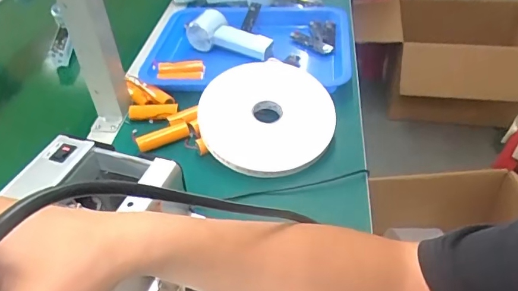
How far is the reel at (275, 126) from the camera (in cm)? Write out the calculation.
Opposite edges: (197, 119), (336, 119)
Actual size: about 18.7 cm
Apparent size = 336 - 197 = 139 px
Focal length: about 430 px
Depth = focal length * actual size / apparent size = 430 * 18.7 / 139 = 57.8 cm
